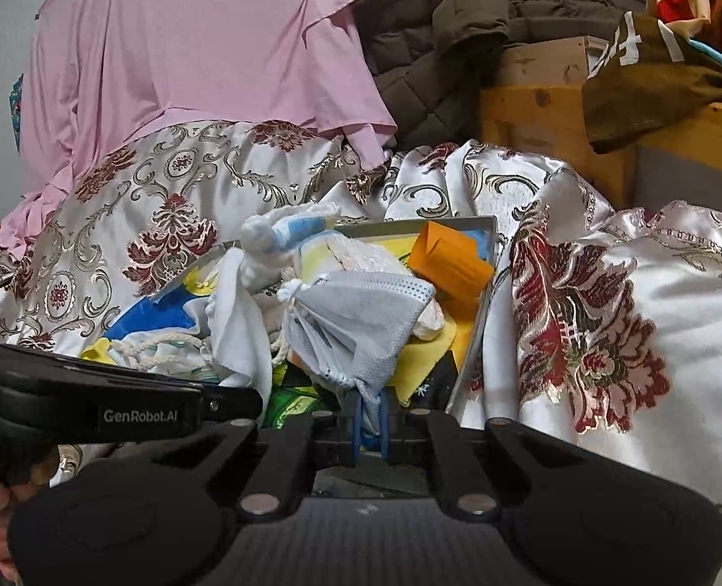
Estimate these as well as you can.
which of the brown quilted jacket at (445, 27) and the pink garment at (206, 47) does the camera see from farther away The pink garment.
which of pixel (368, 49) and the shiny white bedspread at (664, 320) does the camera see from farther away Pixel (368, 49).
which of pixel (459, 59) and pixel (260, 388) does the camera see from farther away Pixel (459, 59).
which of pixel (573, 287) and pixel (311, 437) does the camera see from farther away Pixel (573, 287).
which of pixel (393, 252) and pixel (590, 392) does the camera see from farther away Pixel (393, 252).
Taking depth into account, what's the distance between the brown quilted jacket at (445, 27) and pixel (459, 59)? About 7.5 cm.
